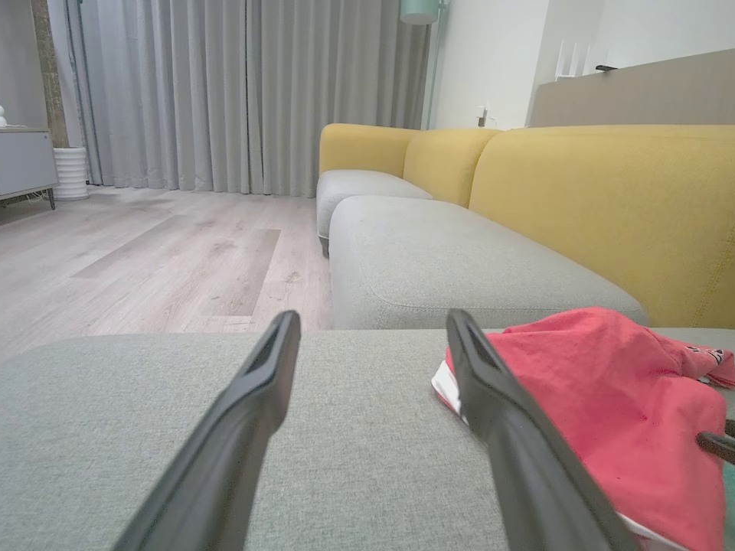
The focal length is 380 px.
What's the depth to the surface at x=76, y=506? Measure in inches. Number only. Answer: 7.7
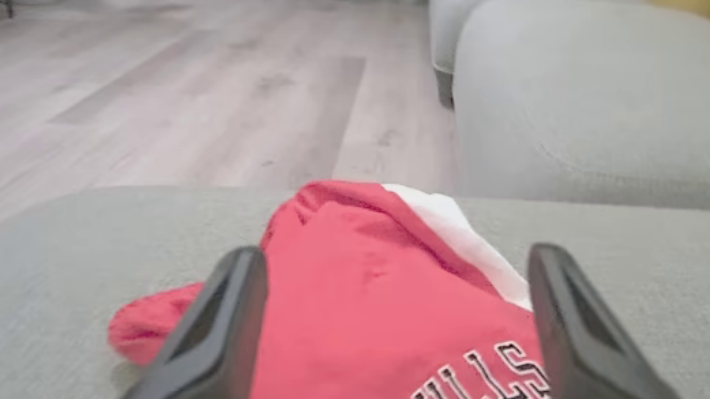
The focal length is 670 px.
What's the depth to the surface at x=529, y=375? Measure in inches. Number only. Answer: 8.9
